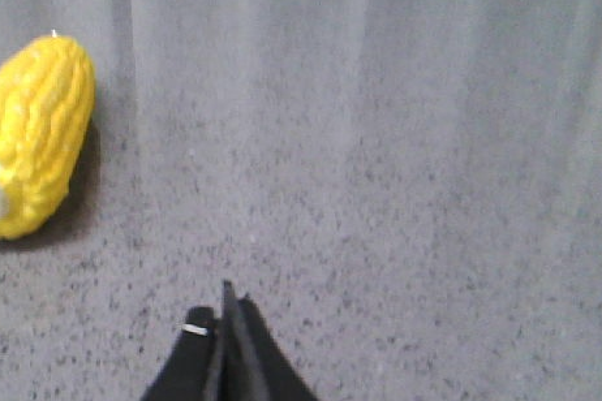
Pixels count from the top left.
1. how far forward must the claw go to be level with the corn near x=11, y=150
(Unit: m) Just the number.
0.128
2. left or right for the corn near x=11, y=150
left
